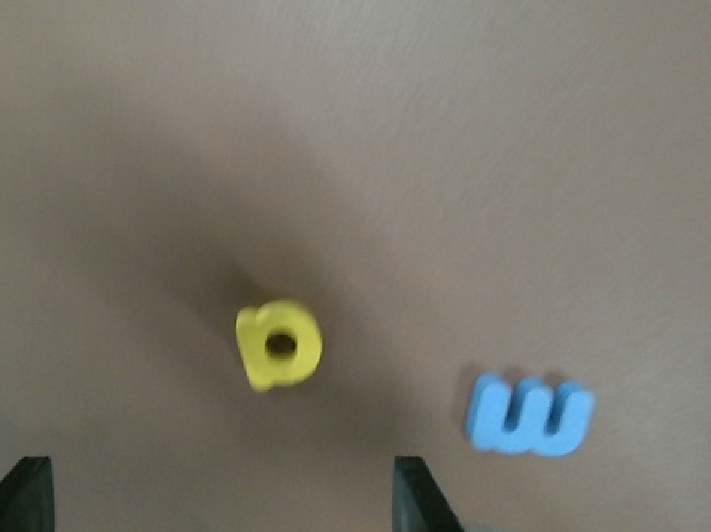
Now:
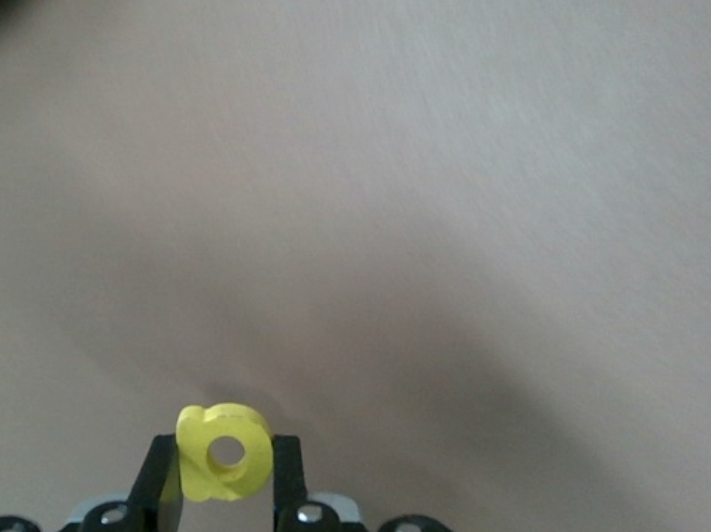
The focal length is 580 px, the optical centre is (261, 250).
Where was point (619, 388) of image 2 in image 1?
[541, 97]
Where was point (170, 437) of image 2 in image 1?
on the gripper
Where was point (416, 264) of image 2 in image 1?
out of view
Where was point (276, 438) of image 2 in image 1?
on the gripper
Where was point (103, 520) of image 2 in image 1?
on the gripper
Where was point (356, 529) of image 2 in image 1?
on the gripper
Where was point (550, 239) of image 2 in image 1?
out of view
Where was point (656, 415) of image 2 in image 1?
[567, 125]
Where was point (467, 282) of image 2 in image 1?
out of view
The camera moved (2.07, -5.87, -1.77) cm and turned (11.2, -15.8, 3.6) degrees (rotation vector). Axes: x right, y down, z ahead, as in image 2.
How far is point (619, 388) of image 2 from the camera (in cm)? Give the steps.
Match in image 1: (541, 97)
Lens distortion: small
Corrected for the turn = (541, 97) rotated by (-11.2, 15.8, -3.6) degrees = (749, 171)
Disparity in y = 171 − 388 = -217 px
Pixels from centre = 171 − 250 = -79 px
Depth = (focal length × move down − pixels from centre × move ahead) / disparity = (580 × (-5.87) − (-79) × (-1.77)) / (-217) = (-3404.6 − 139.83) / (-217) = -3544.43 / (-217) = 16.3 cm
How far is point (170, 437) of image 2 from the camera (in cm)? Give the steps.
Match in image 1: it moves with the camera, so can't triangulate
Depth by eye ≈ 15.9 cm
